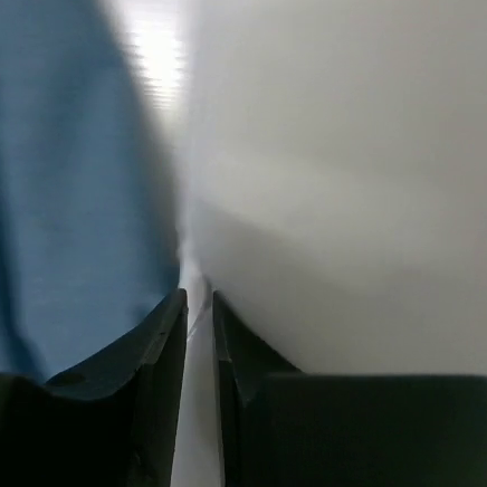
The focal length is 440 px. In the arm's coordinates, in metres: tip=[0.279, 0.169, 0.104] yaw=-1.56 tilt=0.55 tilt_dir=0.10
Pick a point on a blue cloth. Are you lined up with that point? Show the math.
Blue cloth: at (7, 255)
Where the gripper would land: (217, 225)
Offset right in the picture: about -0.105 m
Offset up in the picture: about -0.011 m
Picture right, in the arm's axes = (cos(yaw), sin(yaw)) = (cos(-1.56), sin(-1.56)) = (0.011, -1.000)
Picture up, in the arm's axes = (-sin(yaw), cos(yaw)) = (1.000, 0.011)
Move = offset right * picture right + offset up * picture up = -0.105 * (0.011, -1.000) + (-0.011) * (1.000, 0.011) = (-0.012, 0.105) m
Goal = tip + move = (0.279, 0.169) + (-0.012, 0.105) = (0.267, 0.274) m
Length of the move = sqrt((-0.012)^2 + 0.105^2) = 0.106 m
Lined up (within 0.02 m)? 0.106 >= 0.02, so no
